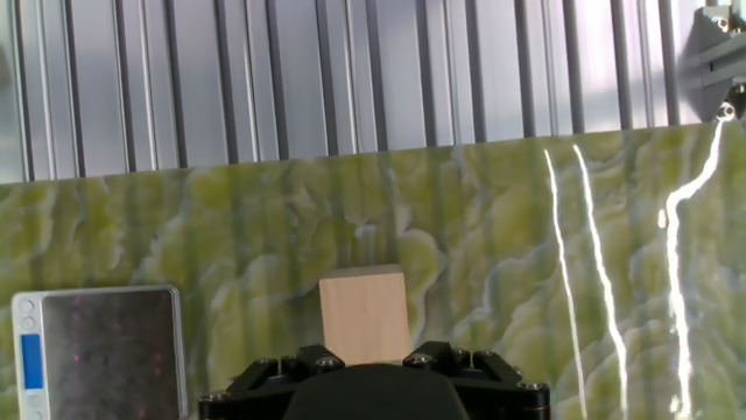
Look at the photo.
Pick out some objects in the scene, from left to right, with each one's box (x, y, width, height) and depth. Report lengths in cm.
- silver digital scale: [12, 286, 176, 134], 40.1 cm
- wooden block: [319, 265, 92, 99], 36.6 cm

